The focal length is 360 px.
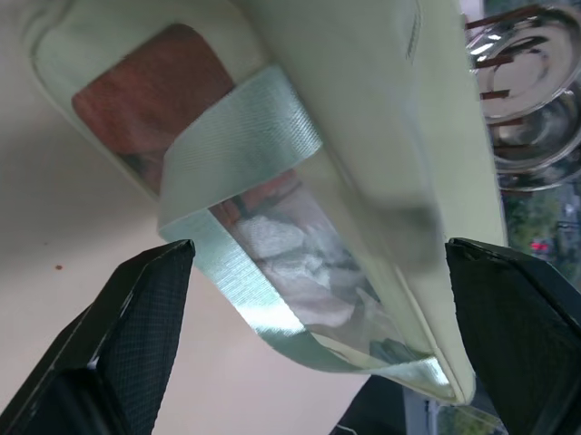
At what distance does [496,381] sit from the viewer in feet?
0.262

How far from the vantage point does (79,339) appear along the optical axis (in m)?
0.060

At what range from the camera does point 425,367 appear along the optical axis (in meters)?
0.142

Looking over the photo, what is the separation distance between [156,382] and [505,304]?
75 mm

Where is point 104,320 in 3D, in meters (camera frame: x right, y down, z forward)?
(-0.032, 0.018, 0.063)

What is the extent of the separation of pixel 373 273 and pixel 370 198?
0.030 meters

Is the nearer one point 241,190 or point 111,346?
point 111,346

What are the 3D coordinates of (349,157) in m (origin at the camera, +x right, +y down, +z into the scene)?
(0.016, -0.015, 0.088)

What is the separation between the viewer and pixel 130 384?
0.211ft

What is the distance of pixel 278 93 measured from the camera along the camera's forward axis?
0.084 meters

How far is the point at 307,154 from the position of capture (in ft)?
0.289

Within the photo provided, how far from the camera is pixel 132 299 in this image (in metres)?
0.067

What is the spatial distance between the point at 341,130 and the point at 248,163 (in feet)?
0.088

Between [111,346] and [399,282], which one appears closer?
[111,346]

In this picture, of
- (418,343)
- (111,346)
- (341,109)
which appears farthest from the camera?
(418,343)

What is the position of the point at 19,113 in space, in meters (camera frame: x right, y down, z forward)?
(-0.128, -0.050, 0.170)

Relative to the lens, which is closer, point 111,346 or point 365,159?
point 111,346

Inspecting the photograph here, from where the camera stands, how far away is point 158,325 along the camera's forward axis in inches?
3.02

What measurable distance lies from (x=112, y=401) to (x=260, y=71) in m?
0.074

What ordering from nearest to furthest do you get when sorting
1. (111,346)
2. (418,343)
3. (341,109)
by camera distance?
(111,346) → (341,109) → (418,343)

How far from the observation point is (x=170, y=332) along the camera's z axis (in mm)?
85

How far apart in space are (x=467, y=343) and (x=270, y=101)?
7.9 cm

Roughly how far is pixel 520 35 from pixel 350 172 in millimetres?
423
